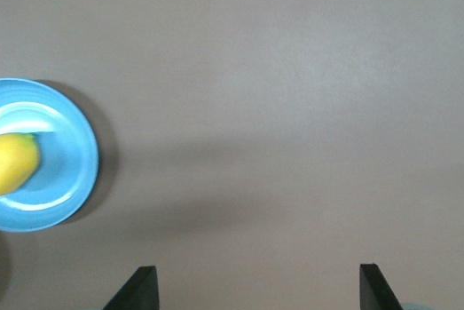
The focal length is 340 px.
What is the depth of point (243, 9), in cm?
45.7
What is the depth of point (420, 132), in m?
0.492
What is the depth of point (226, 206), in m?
0.492
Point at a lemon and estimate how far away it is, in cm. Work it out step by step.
Location: (17, 147)
Edge pixels: (18, 132), (18, 187)
Apparent span = 187 − 132 = 55 px
Real span ≈ 7.0 cm
Distance from the camera = focal length × real span ÷ apparent span = 340 × 7.0 ÷ 55 = 43.3 cm
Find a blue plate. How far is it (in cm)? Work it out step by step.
Location: (30, 107)
Edge pixels: (47, 86), (47, 226)
Apparent span = 226 − 86 = 140 px
Real span ≈ 18.9 cm
Distance from the camera = focal length × real span ÷ apparent span = 340 × 18.9 ÷ 140 = 45.9 cm
